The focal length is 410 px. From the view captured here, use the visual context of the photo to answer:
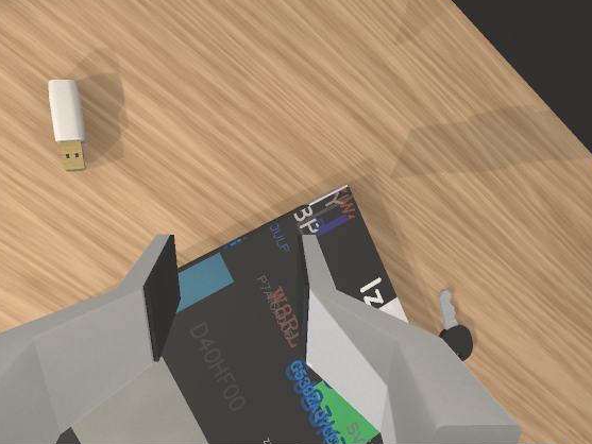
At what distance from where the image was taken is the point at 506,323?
10.40 inches

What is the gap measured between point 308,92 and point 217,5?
0.202 ft

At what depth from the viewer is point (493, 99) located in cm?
26.3

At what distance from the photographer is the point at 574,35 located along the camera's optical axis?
1.458 metres

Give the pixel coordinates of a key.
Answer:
[453,328]

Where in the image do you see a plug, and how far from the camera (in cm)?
(68, 122), 16.9 cm

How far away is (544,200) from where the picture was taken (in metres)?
0.277

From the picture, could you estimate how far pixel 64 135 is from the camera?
0.168 metres

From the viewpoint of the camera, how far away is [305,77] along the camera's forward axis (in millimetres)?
220

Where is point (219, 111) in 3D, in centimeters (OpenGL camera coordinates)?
(-3.8, 5.5, -20.4)

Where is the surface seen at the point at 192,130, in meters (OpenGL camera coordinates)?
(-0.050, 0.044, -0.199)

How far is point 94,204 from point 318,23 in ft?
0.483

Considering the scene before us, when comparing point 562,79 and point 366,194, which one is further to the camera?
point 562,79

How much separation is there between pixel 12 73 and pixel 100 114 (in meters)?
0.038

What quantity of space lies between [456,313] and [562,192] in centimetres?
11.4

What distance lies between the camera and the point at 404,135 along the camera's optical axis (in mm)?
241

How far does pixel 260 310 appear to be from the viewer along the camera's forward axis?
19.8 centimetres
